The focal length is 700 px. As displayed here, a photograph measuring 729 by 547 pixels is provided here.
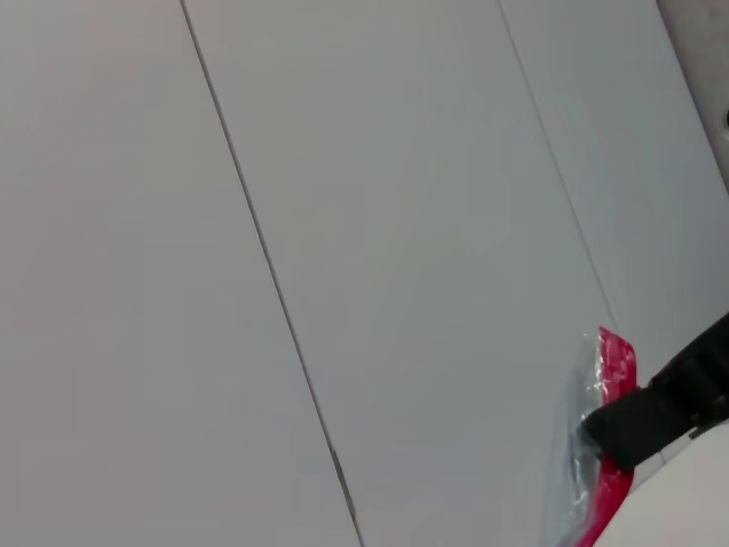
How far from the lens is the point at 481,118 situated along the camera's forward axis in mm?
614

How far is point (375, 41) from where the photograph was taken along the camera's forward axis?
558 millimetres

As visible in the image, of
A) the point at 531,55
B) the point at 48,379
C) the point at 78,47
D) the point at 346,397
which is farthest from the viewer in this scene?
the point at 531,55

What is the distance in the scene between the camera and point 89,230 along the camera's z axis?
0.402m

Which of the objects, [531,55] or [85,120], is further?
[531,55]

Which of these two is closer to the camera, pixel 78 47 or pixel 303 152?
pixel 78 47

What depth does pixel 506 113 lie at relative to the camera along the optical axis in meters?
0.635

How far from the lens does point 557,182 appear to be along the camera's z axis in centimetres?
65.9

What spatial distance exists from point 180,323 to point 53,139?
0.420ft

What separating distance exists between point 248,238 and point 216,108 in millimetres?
91

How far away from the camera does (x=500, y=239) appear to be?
59.9cm

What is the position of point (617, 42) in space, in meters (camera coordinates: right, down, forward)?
(0.272, -0.249, 0.763)

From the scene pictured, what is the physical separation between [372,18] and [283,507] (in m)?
0.376

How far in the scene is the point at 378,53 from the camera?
0.558 meters

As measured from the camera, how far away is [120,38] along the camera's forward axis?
0.437 metres

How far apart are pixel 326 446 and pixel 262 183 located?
0.182 meters

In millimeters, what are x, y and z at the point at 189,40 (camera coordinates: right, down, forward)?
(-116, -154, 463)

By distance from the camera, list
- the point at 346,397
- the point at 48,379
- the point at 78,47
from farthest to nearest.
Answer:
the point at 346,397 → the point at 78,47 → the point at 48,379

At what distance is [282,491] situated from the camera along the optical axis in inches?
17.06

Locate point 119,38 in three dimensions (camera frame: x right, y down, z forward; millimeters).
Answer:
(-152, -147, 437)

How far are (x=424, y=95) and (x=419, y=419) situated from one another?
0.264 m

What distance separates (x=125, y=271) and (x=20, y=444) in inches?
4.26
